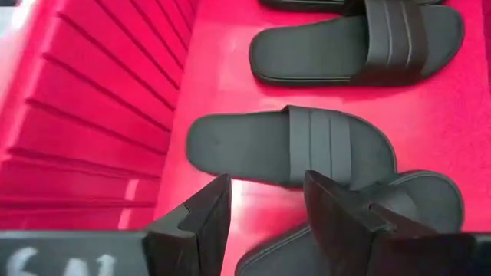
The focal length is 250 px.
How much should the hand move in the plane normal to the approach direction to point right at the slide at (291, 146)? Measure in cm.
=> 3.3 to the right, 3.5 down
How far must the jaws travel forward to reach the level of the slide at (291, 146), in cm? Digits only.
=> 13.7
